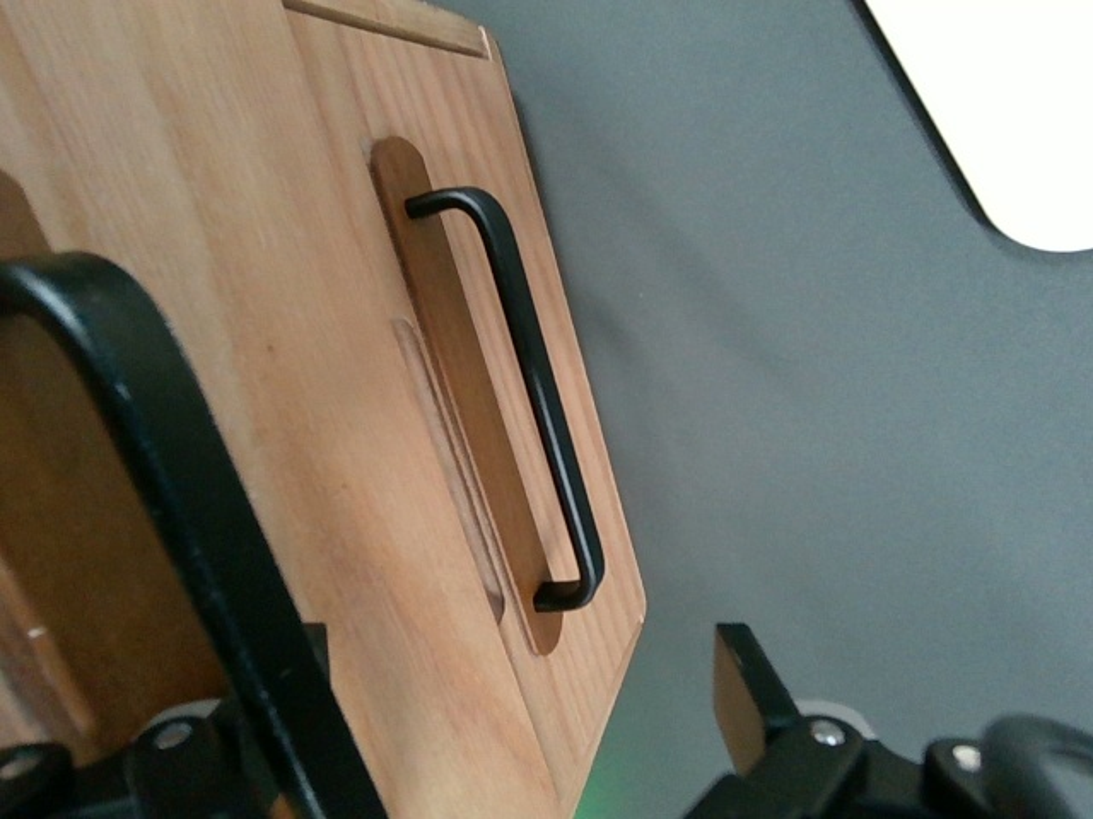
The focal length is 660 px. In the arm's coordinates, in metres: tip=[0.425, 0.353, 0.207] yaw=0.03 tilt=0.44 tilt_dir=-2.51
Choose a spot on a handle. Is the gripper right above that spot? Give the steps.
Handle: at (559, 596)
Going straight down, the gripper lands at: (688, 364)
Offset right in the picture ≈ -0.025 m
Offset up in the picture ≈ -0.062 m
Picture right, in the arm's axes = (cos(yaw), sin(yaw)) = (cos(0.03), sin(0.03)) = (1.000, 0.030)
Picture up, in the arm's axes = (-sin(yaw), cos(yaw)) = (-0.030, 1.000)
Move = offset right × picture right + offset up × picture up = -0.025 × (1.000, 0.030) + (-0.062) × (-0.030, 1.000) = (-0.023, -0.063) m
Target = tip + move = (0.425, 0.353) + (-0.023, -0.063) = (0.402, 0.290) m
Distance to move = √((-0.023)² + (-0.063)²) = 0.067 m
Lined up (within 0.02 m)? 0.067 ≥ 0.02, so no
